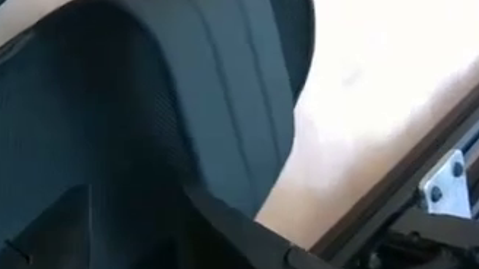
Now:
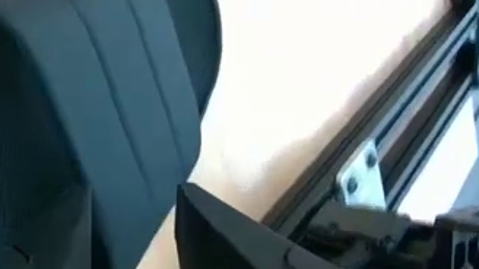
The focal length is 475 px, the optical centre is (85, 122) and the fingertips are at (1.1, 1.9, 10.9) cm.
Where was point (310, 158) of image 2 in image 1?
[392, 162]
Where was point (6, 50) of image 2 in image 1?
[131, 42]
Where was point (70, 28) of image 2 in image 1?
[190, 26]
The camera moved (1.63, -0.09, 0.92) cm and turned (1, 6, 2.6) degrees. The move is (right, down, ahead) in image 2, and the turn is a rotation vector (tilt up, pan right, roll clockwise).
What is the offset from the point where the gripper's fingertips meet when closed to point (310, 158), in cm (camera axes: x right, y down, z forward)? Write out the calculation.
In image 1: (392, 162)
Lens distortion: small
Without the rotation = (392, 162) rotated by (-1, -6, -2.6) degrees = (328, 156)
Parallax in x = 328 − 310 = 18 px
Pixels from centre = 328 − 85 = 243 px
Depth = (focal length × move right − pixels from centre × move ahead) ÷ parallax = (475 × 1.63 − 243 × 0.92) ÷ 18 = (774.25 − 223.56) ÷ 18 = 550.69 ÷ 18 = 30.6 cm
Right of the camera = (x − centre x) × depth ÷ focal length = (310 − 85) × 30.6 ÷ 475 = 14.5 cm
Down from the camera = (y − centre y) × depth ÷ focal length = (158 − 122) × 30.6 ÷ 475 = 2.3 cm
Offset = (right, down, depth) − fingertips = (14.5, 2.3, 30.6) − (1.1, 1.9, 10.9) = (13.4, 0.4, 19.7) cm
Between the fingers? no
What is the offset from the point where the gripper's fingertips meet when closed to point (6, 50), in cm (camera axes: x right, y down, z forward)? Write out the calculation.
In image 1: (131, 42)
Lens distortion: small
Without the rotation = (131, 42) rotated by (-1, -6, -2.6) degrees = (78, 50)
Parallax in x = 78 − 6 = 72 px
Pixels from centre = 78 − 85 = -7 px
Depth = (focal length × move right − pixels from centre × move ahead) ÷ parallax = (475 × 1.63 − (-7) × 0.92) ÷ 72 = (774.25 − (-6.44)) ÷ 72 = 780.69 ÷ 72 = 10.8 cm
Right of the camera = (x − centre x) × depth ÷ focal length = (6 − 85) × 10.8 ÷ 475 = -1.8 cm
Down from the camera = (y − centre y) × depth ÷ focal length = (50 − 122) × 10.8 ÷ 475 = -1.6 cm
Offset = (right, down, depth) − fingertips = (-1.8, -1.6, 10.8) − (1.1, 1.9, 10.9) = (-2.9, -3.5, -0.1) cm
Between the fingers? no
